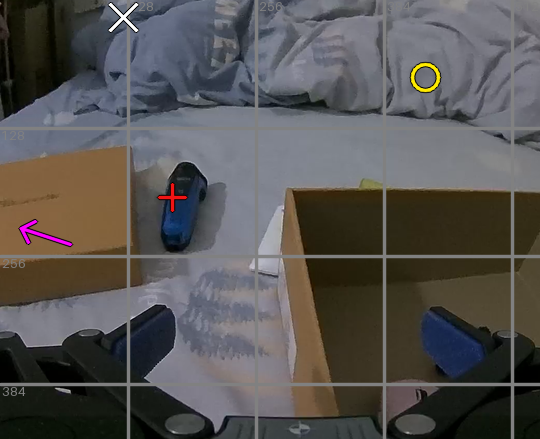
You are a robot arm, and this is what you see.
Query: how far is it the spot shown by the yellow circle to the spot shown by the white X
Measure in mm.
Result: I'd say 874 mm.
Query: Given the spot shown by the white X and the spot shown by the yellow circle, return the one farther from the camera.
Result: I'd go with the spot shown by the white X.
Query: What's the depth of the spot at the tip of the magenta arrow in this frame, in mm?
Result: Estimated at 350 mm.
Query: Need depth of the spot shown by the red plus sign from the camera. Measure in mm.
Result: Somewhere near 440 mm.
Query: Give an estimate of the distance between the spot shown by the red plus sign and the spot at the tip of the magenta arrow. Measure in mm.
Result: Best guess: 180 mm.
